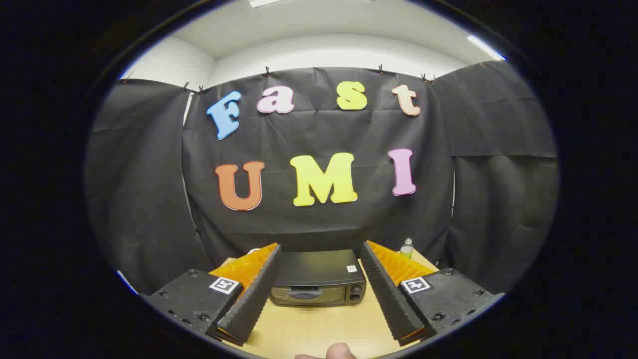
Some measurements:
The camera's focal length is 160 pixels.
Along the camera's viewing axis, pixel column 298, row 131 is 86.6 cm out.
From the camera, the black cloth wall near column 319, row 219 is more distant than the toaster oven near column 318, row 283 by 45.6 cm.
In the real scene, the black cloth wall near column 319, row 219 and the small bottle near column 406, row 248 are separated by 49.5 cm, point to point.
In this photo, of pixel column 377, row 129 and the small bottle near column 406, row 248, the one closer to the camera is the small bottle near column 406, row 248.
